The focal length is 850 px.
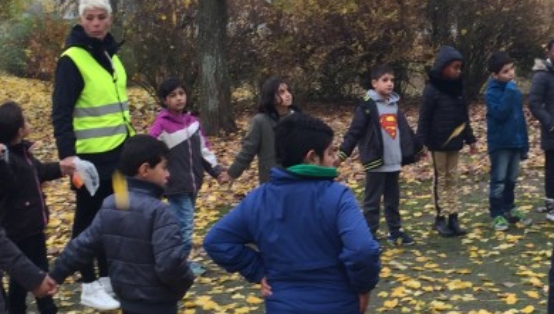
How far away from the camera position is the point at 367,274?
144 inches

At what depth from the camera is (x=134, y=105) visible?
1908 cm

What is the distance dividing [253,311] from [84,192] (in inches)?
64.6

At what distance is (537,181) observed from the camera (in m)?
11.6

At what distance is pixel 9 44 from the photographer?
31.7 metres

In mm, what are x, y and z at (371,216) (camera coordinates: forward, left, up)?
(8481, -949, -599)

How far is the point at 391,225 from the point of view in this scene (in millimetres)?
8694

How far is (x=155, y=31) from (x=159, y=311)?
41.6 feet

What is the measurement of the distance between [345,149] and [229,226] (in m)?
4.11

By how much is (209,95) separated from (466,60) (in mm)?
5489

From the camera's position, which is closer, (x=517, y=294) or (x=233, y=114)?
(x=517, y=294)

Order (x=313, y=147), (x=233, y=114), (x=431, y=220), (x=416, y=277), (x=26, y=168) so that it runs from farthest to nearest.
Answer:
(x=233, y=114), (x=431, y=220), (x=416, y=277), (x=26, y=168), (x=313, y=147)

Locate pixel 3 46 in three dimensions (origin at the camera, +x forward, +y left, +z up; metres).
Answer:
(32.14, 9.94, 4.02)

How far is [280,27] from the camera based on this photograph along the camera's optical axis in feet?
55.8

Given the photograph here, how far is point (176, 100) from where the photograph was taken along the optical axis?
731 centimetres

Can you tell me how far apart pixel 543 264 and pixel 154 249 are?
4653 mm

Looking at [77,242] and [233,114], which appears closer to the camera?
[77,242]

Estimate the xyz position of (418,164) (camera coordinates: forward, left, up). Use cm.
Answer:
(1332, -223, -11)

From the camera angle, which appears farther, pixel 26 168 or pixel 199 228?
pixel 199 228

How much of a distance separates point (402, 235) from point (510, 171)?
1.39 metres

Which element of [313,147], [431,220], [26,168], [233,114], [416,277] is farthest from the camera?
[233,114]

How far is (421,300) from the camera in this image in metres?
6.93

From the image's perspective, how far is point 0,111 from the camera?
6.07m
